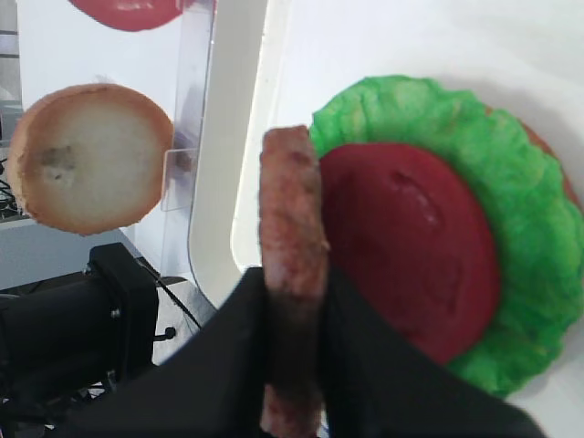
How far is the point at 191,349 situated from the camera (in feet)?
0.257

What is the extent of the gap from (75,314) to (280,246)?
367 millimetres

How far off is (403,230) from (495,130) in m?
0.040

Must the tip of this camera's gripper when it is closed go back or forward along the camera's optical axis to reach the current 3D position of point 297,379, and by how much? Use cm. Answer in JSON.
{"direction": "back", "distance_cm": 1.8}

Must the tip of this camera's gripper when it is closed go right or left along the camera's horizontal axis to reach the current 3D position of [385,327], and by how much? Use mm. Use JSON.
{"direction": "right", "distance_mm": 18}

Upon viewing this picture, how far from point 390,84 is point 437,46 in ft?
0.084

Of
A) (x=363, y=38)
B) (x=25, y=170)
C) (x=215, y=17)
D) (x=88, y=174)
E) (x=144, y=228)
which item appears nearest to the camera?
(x=363, y=38)

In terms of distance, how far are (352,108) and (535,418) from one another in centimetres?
12.5

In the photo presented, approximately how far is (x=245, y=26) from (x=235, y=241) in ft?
0.414

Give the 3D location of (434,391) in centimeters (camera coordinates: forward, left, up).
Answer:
(6.3, -2.0, -2.6)

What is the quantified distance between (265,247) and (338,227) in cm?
6.6

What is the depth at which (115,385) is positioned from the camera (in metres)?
0.442

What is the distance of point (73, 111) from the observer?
0.246m

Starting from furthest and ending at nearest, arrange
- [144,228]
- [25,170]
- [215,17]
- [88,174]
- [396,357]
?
[144,228], [88,174], [25,170], [215,17], [396,357]

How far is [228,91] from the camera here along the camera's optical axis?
0.234 meters

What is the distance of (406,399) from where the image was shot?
0.060 meters

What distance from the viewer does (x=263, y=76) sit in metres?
0.233

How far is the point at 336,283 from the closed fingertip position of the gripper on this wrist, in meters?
0.021

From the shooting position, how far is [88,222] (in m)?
0.276

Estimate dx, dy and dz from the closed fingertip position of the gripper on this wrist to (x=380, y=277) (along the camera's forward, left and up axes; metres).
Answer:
(0.031, -0.030, 0.000)

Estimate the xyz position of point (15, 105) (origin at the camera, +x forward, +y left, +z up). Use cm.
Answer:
(109.8, 68.3, 24.4)

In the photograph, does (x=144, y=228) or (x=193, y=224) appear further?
(x=144, y=228)

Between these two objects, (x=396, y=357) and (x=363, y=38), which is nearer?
(x=396, y=357)

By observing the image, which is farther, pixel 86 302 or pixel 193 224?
pixel 86 302

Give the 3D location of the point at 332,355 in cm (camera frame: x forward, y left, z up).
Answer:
(9.2, -0.8, -3.1)

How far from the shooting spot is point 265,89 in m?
0.234

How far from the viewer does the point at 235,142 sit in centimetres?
25.1
